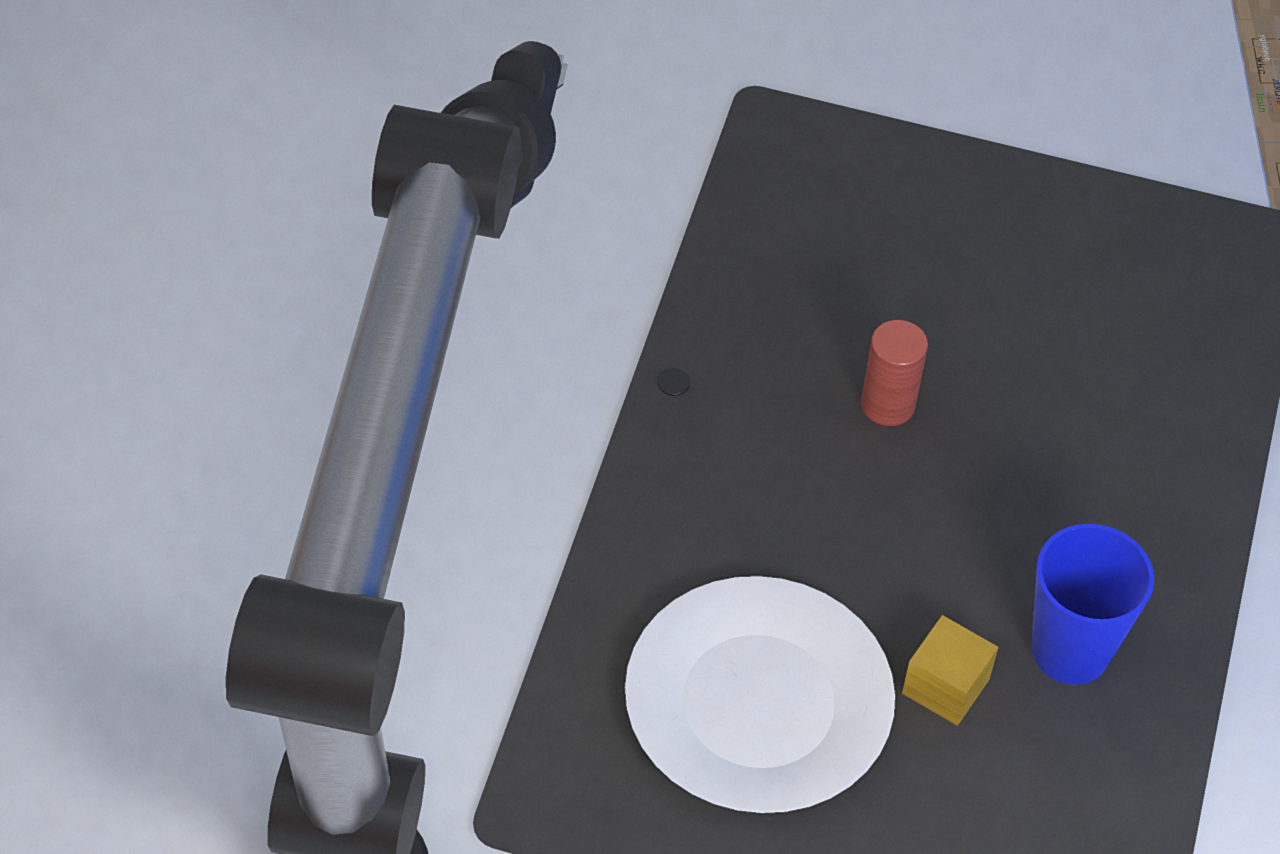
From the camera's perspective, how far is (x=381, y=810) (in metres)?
1.552

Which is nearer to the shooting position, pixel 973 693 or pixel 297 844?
pixel 297 844

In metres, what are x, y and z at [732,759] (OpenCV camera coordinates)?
(0.059, 0.211, 1.737)

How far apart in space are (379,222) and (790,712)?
49.4 cm

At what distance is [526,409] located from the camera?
189.5 centimetres

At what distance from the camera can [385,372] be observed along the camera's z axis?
1509 mm

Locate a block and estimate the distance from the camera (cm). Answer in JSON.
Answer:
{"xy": [949, 670], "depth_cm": 173.6}

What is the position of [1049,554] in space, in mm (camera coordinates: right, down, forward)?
(260, 81, 1738)

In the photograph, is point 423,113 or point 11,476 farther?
point 11,476

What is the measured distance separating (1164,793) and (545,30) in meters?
0.764

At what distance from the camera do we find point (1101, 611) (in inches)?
70.43

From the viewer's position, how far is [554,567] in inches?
71.74

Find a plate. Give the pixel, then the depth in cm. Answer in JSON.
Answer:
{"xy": [760, 694], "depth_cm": 176.4}

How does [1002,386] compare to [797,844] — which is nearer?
[797,844]

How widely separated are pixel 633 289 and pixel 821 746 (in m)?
0.390

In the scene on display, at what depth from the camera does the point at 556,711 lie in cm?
175.7

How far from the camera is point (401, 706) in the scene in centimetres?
175.8

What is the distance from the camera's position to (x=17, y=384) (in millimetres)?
1892

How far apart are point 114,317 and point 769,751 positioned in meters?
0.566
